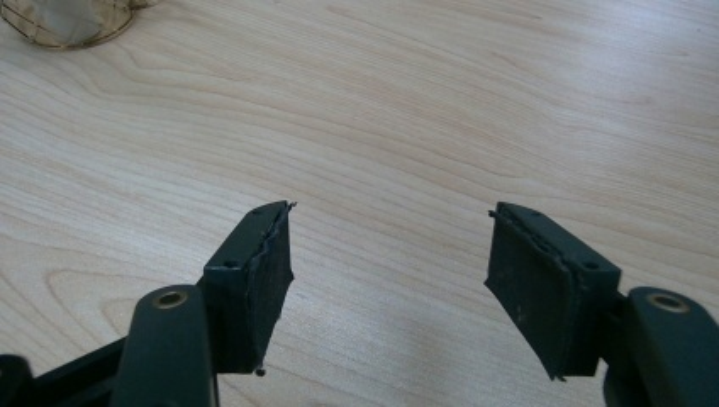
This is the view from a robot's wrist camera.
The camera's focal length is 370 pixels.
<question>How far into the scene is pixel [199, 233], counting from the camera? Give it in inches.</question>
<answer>Roughly 6.3 inches</answer>
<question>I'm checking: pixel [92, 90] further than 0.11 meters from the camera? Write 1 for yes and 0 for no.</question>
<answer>1</answer>
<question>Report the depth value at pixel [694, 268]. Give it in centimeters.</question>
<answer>Roughly 16.1 centimeters</answer>
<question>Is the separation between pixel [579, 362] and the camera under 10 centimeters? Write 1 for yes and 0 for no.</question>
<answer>1</answer>
